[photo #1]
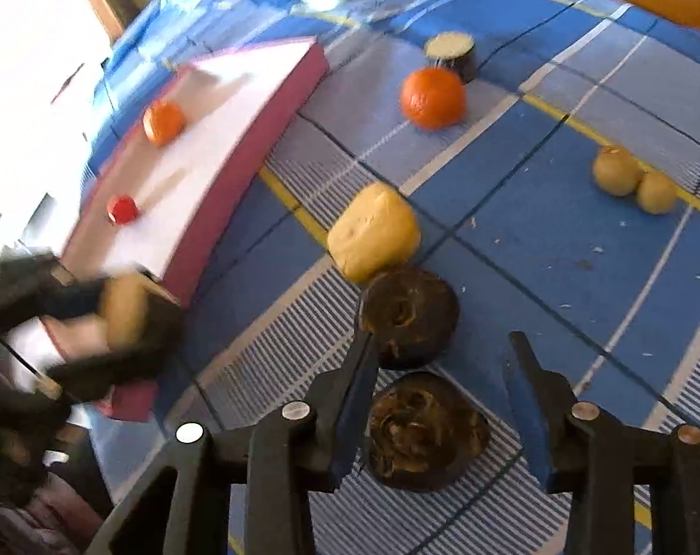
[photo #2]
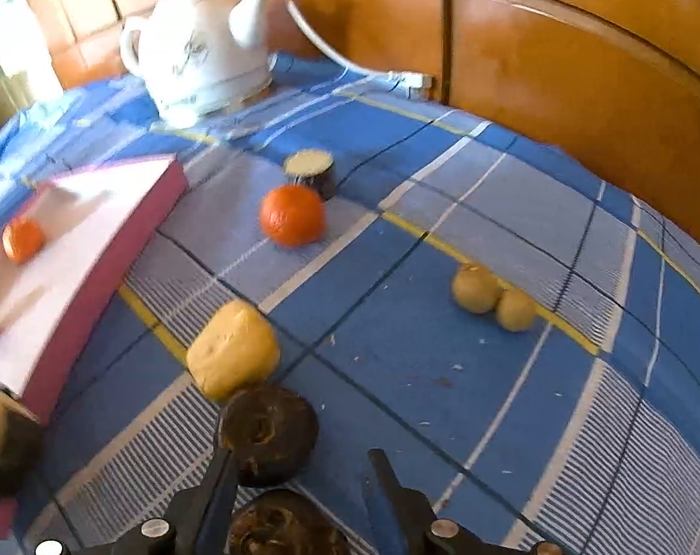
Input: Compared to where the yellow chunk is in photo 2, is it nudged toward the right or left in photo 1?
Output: right
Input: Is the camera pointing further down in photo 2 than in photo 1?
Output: no
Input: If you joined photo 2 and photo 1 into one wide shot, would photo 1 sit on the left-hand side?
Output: yes
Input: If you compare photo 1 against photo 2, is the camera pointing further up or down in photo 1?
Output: down
